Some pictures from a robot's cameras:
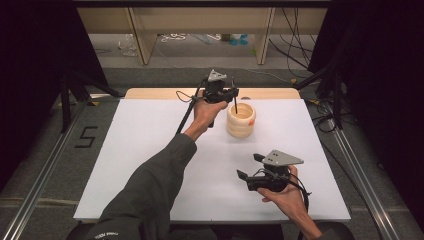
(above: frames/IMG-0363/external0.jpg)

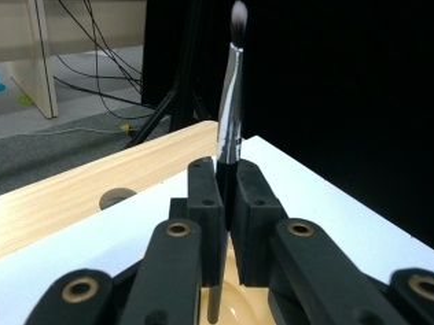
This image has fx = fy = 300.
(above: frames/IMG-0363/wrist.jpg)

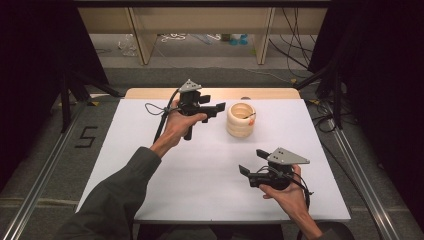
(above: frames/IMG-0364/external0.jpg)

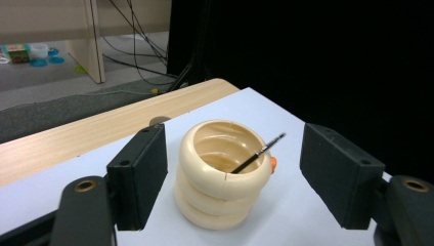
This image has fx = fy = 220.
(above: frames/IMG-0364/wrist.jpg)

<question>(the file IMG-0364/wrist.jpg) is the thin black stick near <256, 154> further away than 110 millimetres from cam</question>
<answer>yes</answer>
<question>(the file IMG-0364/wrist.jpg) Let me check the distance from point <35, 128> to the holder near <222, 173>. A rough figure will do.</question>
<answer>About 1403 millimetres apart.</answer>
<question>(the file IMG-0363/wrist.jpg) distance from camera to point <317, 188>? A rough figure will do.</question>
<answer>422 millimetres or so.</answer>
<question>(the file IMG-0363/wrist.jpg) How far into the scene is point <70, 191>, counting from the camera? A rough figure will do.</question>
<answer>Close to 352 millimetres.</answer>
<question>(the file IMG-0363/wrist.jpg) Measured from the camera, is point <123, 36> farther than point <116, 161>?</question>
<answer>yes</answer>
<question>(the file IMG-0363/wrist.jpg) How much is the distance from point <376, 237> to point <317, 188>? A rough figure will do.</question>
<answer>Best guess: 92 millimetres.</answer>
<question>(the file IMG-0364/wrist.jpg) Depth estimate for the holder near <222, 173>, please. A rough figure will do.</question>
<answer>I'd say 206 millimetres.</answer>
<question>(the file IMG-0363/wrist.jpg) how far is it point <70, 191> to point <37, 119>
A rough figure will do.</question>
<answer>~1430 millimetres</answer>
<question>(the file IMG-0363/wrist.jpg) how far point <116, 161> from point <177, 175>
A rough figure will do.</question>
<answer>Best guess: 98 millimetres.</answer>
